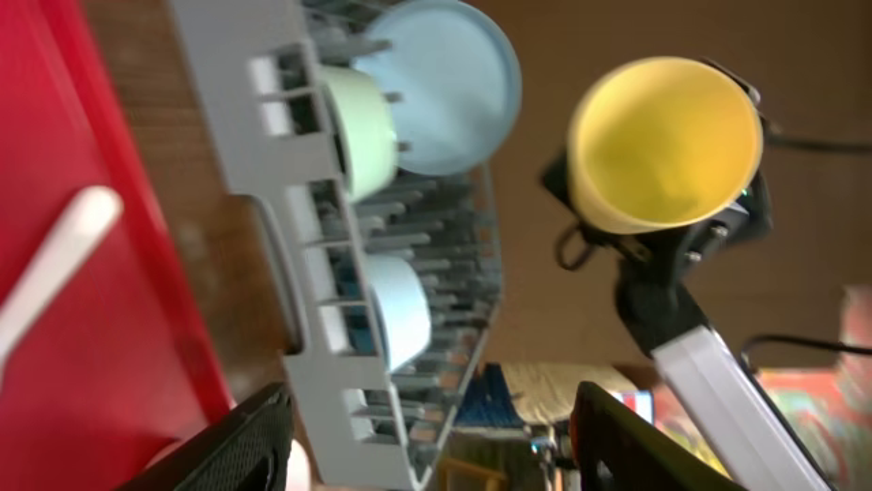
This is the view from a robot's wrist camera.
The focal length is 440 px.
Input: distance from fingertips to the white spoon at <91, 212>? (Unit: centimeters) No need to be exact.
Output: That's about 25 centimeters.
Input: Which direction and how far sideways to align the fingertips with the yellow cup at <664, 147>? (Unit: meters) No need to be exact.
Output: 0.14 meters to the right, approximately.
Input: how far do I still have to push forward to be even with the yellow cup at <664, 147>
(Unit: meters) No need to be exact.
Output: About 0.19 meters along the axis.
